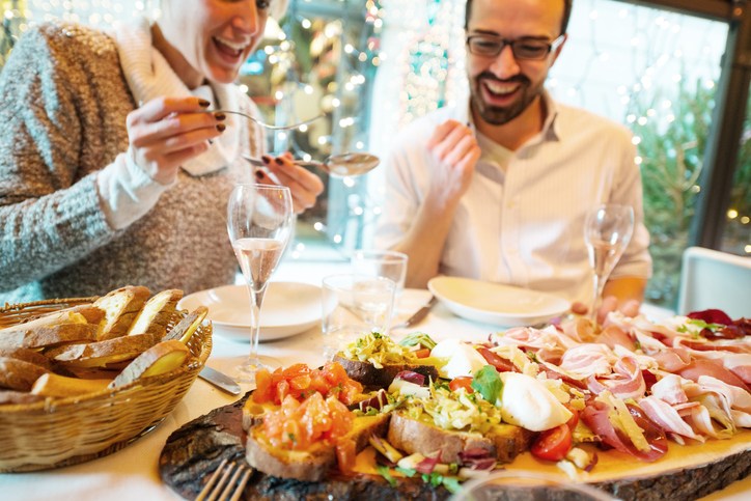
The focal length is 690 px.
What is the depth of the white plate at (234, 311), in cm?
64.4
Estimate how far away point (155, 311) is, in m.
0.479
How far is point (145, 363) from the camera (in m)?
0.397
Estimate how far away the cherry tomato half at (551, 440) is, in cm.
43.1
